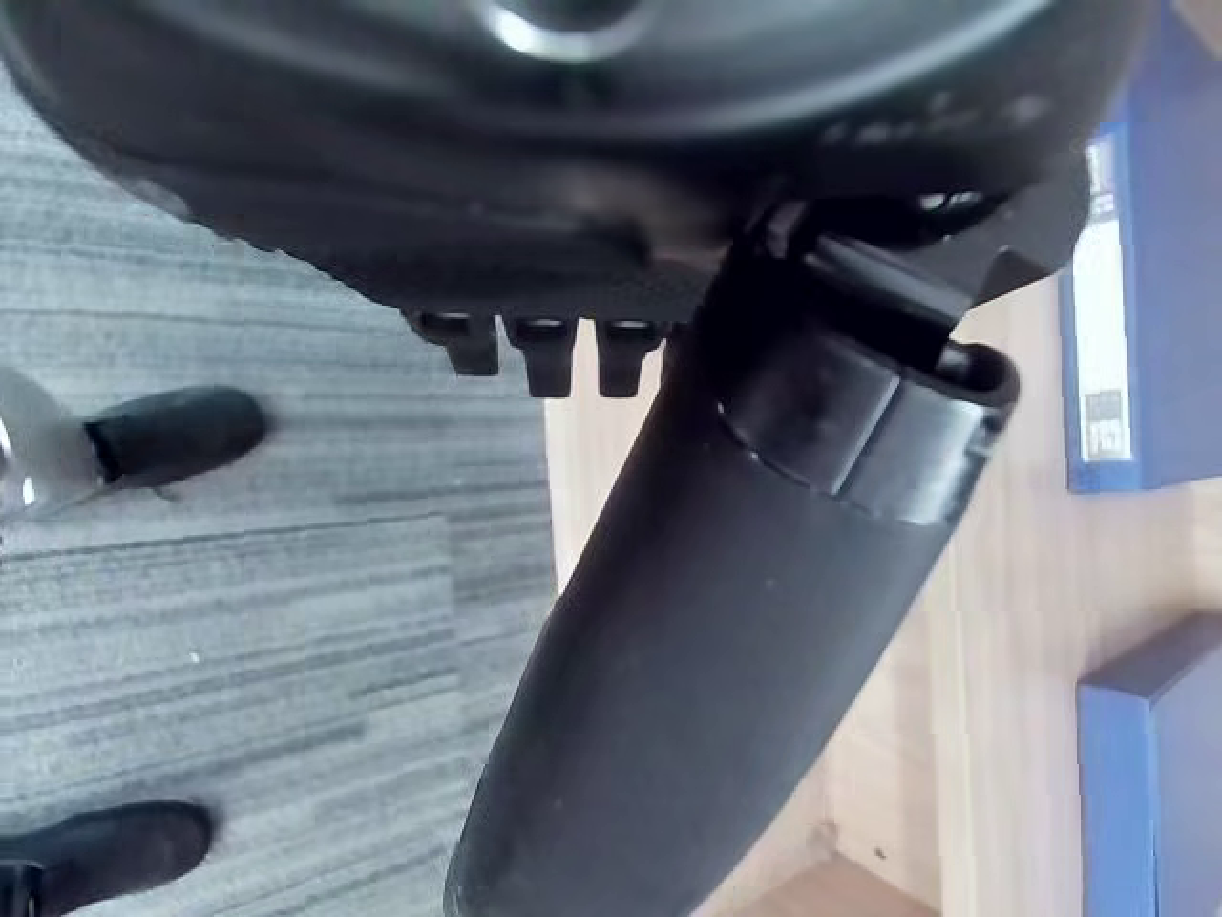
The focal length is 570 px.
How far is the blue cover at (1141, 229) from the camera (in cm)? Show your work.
Actual size: about 23.2 cm
Opposite edges: (1141, 67), (1141, 488)
Apparent size = 488 - 67 = 421 px
Depth = focal length * actual size / apparent size = 570 * 23.2 / 421 = 31.4 cm
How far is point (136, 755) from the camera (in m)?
0.465
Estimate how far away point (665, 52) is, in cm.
3.4
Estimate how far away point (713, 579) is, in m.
0.051
